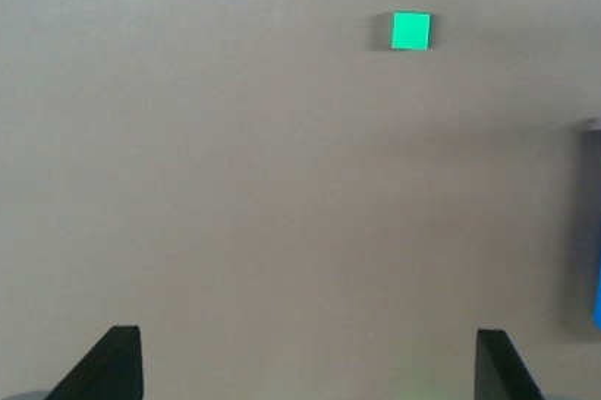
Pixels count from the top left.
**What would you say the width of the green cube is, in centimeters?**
3.9 cm.

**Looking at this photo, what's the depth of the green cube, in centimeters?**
58.4 cm.

